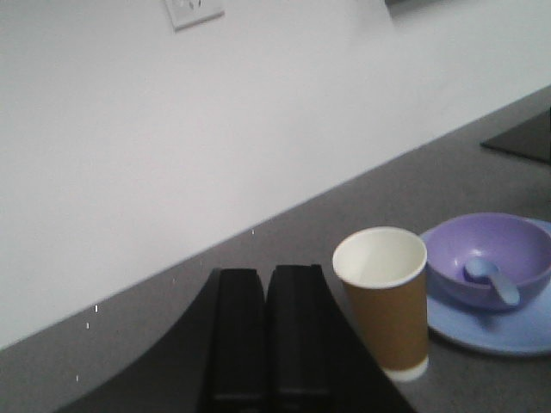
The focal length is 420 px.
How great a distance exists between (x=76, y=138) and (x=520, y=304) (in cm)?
61.9

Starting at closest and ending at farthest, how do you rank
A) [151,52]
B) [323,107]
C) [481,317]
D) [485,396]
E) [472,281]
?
1. [485,396]
2. [481,317]
3. [472,281]
4. [151,52]
5. [323,107]

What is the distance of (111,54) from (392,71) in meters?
0.516

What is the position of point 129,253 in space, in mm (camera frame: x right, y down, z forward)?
(-232, 109, 726)

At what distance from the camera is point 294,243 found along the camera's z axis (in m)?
0.705

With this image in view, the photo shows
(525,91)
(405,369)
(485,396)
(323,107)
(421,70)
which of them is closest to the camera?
(485,396)

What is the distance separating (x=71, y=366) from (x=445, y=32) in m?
0.877

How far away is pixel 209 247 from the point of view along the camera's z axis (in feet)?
2.532

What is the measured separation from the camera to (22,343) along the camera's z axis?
66.5cm

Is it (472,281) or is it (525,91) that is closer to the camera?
(472,281)

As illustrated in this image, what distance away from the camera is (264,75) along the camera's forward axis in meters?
0.735

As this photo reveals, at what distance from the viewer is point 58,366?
0.592 metres

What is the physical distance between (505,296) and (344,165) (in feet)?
1.579

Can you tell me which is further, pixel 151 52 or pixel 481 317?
pixel 151 52

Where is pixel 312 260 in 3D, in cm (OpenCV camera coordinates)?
(7.1, 10.8, 65.0)

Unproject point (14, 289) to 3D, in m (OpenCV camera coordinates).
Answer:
(-0.392, 0.156, 0.668)

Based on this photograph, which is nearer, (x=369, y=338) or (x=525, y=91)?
(x=369, y=338)

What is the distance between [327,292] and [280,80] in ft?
2.237

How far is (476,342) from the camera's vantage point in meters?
0.423

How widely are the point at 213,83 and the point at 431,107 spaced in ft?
1.558

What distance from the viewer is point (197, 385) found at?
0.069 metres

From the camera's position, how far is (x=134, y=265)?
0.735 meters

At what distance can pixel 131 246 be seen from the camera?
2.378ft
